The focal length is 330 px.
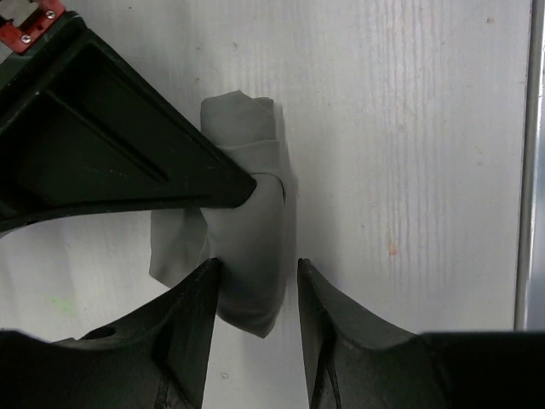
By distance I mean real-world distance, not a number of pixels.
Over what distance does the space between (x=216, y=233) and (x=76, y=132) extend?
0.07 metres

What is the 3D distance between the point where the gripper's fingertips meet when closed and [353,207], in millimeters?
51

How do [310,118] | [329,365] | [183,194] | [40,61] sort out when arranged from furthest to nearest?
1. [310,118]
2. [183,194]
3. [40,61]
4. [329,365]

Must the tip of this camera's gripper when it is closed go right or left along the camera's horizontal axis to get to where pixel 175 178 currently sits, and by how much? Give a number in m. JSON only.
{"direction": "left", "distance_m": 0.032}

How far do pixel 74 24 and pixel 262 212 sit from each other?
0.09 metres

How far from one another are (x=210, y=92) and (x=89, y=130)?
0.201 feet

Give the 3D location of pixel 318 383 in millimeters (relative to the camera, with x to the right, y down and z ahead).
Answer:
(10, 44, 81)

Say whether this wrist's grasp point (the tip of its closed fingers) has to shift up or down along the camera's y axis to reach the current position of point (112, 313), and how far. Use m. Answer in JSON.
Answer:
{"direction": "down", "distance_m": 0.037}

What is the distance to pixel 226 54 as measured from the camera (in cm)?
15.3

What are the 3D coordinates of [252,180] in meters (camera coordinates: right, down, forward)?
(-0.011, -0.012, 0.145)

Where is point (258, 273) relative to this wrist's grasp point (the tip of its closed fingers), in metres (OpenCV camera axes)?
(-0.001, 0.006, 0.001)

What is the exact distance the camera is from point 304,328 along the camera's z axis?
0.11m

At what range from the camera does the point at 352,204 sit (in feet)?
0.52

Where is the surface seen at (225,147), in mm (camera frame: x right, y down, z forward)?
(-23, -26, 146)

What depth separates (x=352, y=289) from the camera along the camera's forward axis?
0.541 feet

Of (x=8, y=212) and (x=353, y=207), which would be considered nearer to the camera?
(x=8, y=212)

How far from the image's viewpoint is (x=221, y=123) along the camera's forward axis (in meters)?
0.15

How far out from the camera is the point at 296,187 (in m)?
0.16

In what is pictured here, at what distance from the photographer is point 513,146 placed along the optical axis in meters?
0.14

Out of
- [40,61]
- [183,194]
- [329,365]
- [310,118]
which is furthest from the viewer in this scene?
[310,118]

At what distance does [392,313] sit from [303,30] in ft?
0.46

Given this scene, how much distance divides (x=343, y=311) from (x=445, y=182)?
93 millimetres

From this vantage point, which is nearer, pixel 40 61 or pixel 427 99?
pixel 40 61

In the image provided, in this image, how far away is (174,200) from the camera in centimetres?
13.2

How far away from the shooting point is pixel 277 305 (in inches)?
6.28

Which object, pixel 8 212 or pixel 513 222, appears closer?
pixel 8 212

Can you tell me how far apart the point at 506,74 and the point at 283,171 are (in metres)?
0.10
